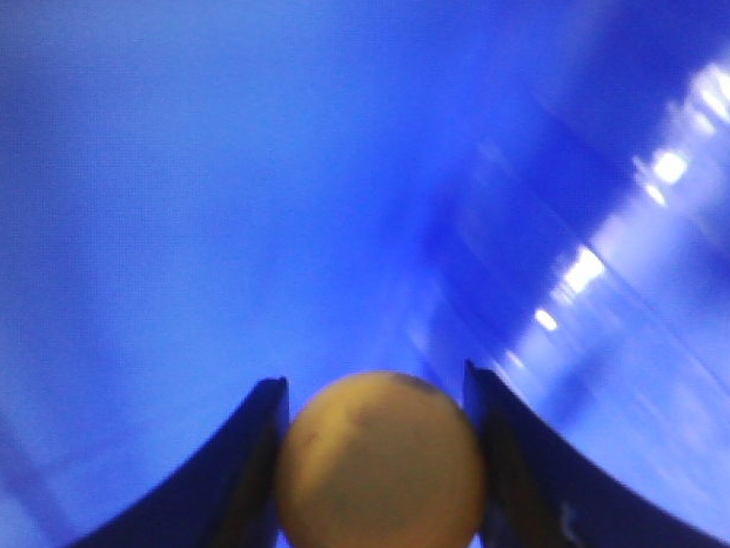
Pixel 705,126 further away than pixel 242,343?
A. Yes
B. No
B
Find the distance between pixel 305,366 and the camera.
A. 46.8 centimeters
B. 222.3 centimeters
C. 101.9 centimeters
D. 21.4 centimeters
D
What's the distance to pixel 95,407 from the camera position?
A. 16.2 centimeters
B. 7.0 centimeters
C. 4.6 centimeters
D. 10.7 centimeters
A
